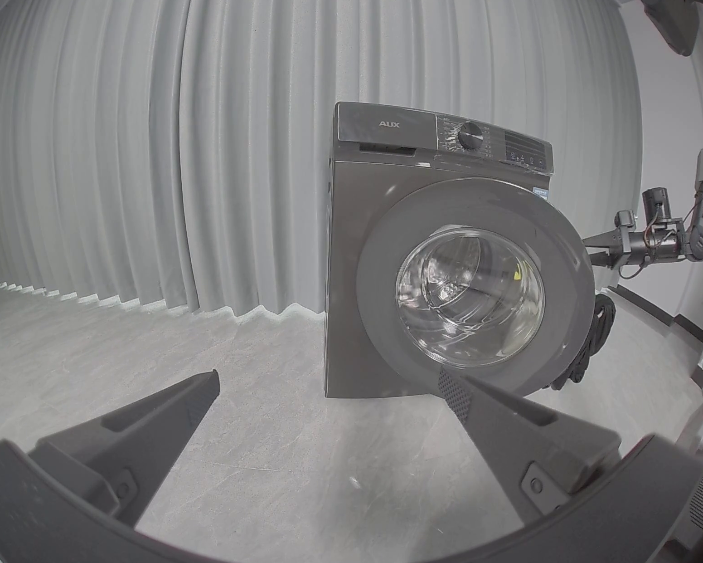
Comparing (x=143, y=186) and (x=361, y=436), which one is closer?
(x=361, y=436)

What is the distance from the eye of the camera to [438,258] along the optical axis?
1.902ft

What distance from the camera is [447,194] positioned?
478 millimetres

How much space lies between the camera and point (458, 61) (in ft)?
2.464

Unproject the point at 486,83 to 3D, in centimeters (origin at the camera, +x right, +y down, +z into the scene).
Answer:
(67.4, -90.5, 81.1)

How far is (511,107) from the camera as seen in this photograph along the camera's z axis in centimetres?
89.9

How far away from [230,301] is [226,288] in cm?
7.3

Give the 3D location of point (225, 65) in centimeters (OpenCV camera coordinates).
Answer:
(-48.5, -86.3, 62.4)

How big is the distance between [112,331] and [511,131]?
172.9 cm

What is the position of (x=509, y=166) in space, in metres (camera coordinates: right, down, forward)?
(0.391, -0.265, 0.477)

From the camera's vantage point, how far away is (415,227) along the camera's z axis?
499 millimetres

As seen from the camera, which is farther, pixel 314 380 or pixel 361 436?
pixel 314 380

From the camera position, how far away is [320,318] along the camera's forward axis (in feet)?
3.913

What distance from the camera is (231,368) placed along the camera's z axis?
2.674 feet

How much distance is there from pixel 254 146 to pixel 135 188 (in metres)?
0.643

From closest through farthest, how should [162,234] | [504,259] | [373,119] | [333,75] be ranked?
[373,119] → [504,259] → [333,75] → [162,234]

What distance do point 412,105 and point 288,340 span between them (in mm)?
1145

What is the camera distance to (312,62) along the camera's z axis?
2.299ft

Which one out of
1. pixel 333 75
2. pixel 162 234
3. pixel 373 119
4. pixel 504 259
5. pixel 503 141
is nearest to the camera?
pixel 373 119

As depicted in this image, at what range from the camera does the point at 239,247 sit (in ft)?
3.258

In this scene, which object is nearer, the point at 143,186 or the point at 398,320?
the point at 398,320

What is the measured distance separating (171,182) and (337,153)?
84.4cm

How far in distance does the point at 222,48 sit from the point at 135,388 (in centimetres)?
137.0
